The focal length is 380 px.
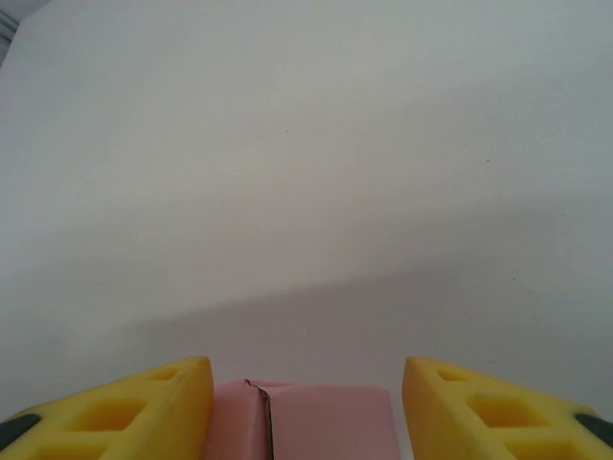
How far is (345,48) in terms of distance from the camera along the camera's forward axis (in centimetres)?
25.0

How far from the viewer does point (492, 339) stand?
15.4 cm

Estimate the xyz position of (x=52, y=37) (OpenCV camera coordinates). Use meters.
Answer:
(-0.359, -0.268, 0.519)

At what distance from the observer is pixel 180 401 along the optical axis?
0.070m

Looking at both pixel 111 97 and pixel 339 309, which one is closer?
pixel 339 309

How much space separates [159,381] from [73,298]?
0.271 m

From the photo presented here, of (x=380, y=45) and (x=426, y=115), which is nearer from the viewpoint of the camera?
(x=426, y=115)

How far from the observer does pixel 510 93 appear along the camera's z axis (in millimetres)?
187

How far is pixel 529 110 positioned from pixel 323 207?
0.114 m

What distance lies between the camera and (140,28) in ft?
1.321

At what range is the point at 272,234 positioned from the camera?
0.225 meters

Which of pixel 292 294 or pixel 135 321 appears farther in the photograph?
pixel 135 321

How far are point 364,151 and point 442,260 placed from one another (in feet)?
0.255

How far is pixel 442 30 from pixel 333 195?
0.118 m

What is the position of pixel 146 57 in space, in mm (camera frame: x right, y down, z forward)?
(-164, -173, 375)

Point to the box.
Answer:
[306,422]

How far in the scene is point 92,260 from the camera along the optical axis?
0.301 m

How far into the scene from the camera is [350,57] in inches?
9.65
